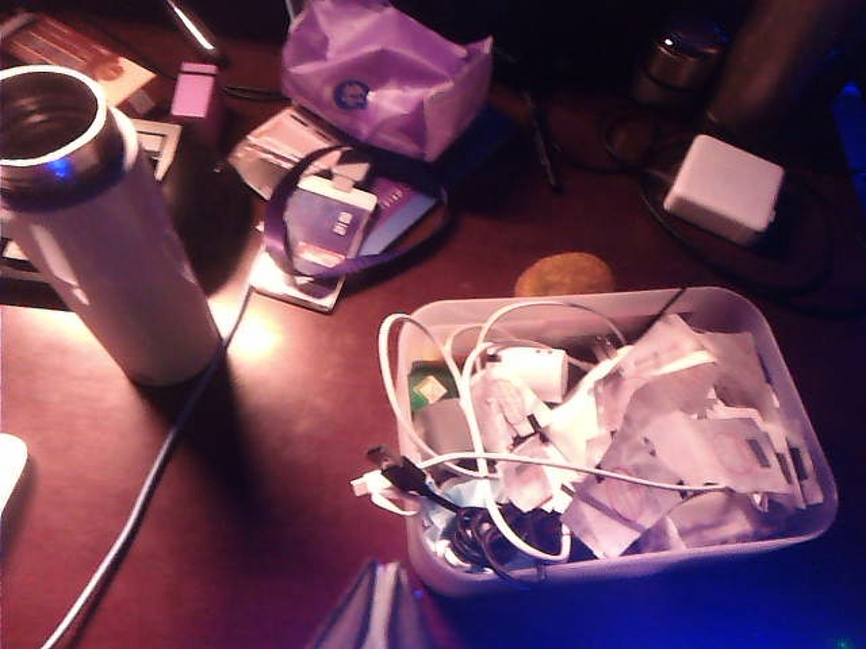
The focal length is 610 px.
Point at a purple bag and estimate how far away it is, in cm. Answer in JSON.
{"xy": [403, 88], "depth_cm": 44.5}
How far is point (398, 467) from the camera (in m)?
0.28
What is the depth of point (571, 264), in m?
0.42
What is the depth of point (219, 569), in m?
0.35
